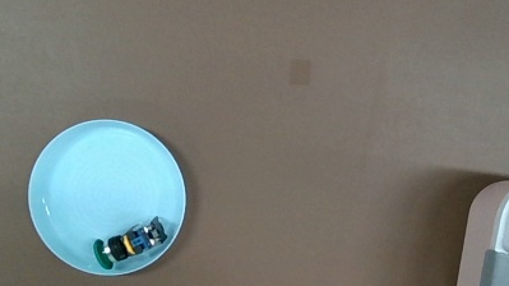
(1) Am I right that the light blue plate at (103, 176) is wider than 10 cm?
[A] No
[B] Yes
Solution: [B]
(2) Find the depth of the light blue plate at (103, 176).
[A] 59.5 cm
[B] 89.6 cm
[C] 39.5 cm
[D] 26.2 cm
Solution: [A]
